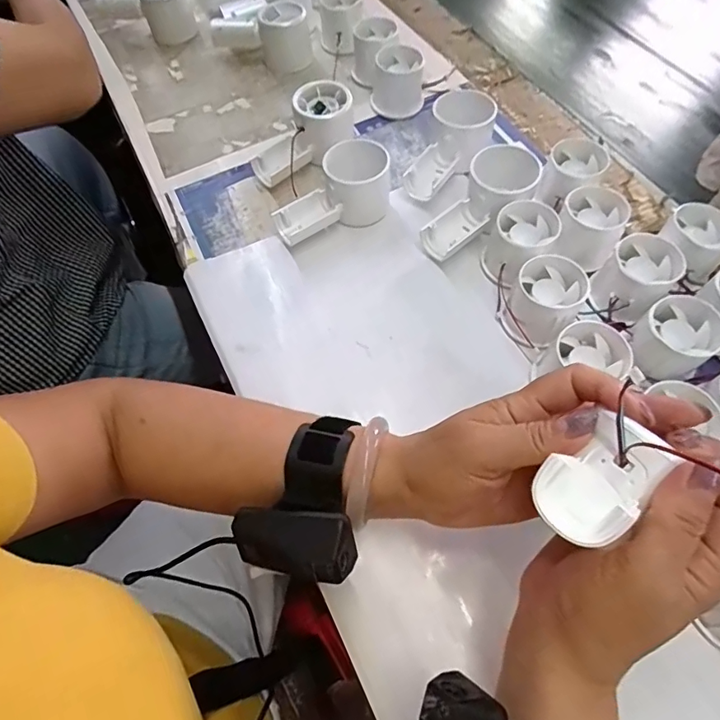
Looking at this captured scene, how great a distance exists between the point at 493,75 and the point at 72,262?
55.2cm

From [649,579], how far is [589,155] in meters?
0.38

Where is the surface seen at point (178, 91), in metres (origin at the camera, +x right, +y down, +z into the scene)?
(-0.215, -0.319, 0.576)

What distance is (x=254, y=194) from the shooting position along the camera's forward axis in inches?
19.17

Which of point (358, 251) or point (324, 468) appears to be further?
point (358, 251)

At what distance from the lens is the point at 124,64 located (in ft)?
2.04

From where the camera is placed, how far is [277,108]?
1.801 ft

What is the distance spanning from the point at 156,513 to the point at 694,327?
0.53 metres

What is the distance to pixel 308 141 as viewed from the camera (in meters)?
0.48

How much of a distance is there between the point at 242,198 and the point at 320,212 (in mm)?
89

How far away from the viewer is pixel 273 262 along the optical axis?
0.44 m

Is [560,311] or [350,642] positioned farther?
[560,311]

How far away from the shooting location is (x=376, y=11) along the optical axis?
557 mm

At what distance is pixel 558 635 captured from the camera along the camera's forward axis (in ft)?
0.73

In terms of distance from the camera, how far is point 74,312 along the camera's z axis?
579mm

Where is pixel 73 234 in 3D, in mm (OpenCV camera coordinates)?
(-354, -155, 601)

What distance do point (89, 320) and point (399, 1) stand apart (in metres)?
0.58

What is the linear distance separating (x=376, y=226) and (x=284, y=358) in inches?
6.30

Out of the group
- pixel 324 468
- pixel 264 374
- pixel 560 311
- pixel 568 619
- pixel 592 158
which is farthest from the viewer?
pixel 592 158

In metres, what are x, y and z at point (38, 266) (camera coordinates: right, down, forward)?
(-0.365, -0.106, 0.552)

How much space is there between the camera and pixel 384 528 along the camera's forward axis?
32.0cm

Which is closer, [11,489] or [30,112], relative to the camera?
[11,489]

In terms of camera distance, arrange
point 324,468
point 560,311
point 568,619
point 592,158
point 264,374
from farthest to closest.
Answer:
point 592,158, point 264,374, point 560,311, point 324,468, point 568,619
